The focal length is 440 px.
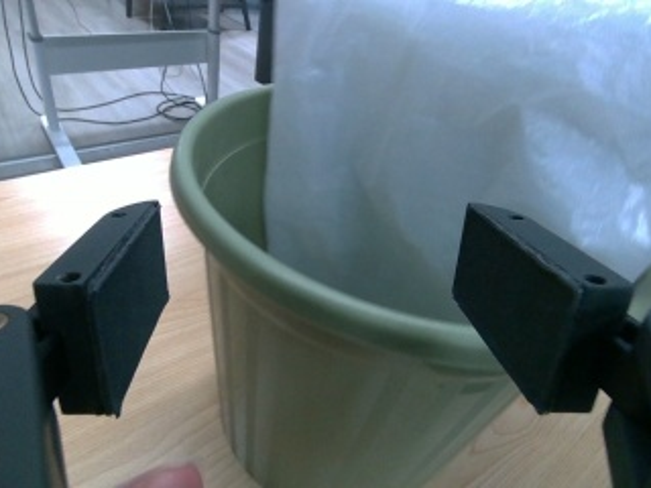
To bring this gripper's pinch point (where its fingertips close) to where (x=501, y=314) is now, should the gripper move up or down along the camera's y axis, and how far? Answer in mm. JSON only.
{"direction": "down", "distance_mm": 19}

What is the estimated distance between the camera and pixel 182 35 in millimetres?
1845

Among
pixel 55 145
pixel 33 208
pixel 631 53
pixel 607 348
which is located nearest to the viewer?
pixel 607 348

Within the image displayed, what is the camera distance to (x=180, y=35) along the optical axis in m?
1.84

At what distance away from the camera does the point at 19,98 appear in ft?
6.33

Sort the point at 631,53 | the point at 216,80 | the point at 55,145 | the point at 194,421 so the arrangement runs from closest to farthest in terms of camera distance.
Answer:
the point at 631,53 < the point at 194,421 < the point at 55,145 < the point at 216,80

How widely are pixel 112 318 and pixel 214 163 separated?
166mm

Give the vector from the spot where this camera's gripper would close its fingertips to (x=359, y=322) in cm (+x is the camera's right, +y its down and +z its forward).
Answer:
(1.5, 2.8, 2.6)

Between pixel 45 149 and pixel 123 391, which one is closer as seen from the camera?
pixel 123 391

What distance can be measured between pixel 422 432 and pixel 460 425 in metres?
0.02

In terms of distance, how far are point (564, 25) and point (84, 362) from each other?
0.617 feet

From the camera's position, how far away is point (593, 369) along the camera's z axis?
80 mm

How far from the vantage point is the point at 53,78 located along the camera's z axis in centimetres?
218.3

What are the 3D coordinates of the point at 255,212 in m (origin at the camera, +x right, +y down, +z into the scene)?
(-0.044, -0.019, 0.270)

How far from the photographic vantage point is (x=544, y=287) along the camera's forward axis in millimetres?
83

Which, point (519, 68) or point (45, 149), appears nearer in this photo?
point (519, 68)

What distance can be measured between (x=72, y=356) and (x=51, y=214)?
17.54 inches

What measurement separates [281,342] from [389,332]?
0.154 feet

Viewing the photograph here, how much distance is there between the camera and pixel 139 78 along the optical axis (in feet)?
7.76

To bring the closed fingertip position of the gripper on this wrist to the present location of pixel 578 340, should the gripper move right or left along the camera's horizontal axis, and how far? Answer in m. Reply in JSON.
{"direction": "right", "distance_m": 0.047}

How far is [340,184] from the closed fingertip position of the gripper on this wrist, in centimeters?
10.6

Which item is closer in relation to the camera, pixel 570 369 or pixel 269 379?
pixel 570 369

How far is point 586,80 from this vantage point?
166 millimetres

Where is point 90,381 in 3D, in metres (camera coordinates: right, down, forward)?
(-0.040, 0.023, 0.071)

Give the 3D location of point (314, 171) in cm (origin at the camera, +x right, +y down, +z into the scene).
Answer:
(-0.6, -3.5, 21.2)

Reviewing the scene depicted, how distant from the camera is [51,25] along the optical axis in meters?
2.80

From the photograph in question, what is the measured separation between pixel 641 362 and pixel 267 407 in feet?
0.53
